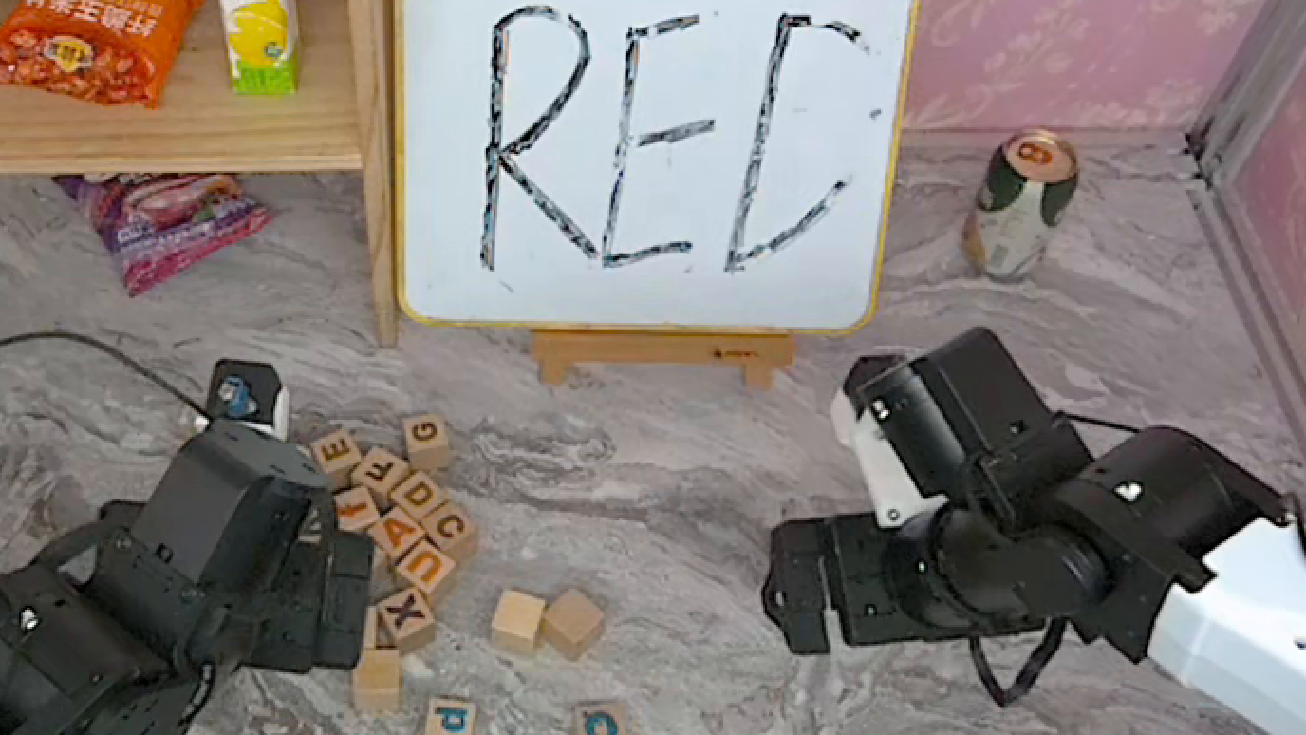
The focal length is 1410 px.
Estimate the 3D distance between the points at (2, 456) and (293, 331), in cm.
23.4
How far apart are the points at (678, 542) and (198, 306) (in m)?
0.420
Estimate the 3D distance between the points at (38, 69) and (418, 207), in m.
0.275
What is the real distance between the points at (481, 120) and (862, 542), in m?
0.406
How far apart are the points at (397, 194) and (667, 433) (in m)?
0.267
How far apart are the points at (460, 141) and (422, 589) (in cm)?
30.8
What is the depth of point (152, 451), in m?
1.035
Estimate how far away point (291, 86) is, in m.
0.957
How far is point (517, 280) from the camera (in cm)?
102.7
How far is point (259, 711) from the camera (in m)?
0.915
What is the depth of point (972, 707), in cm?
90.8
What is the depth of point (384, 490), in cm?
97.9
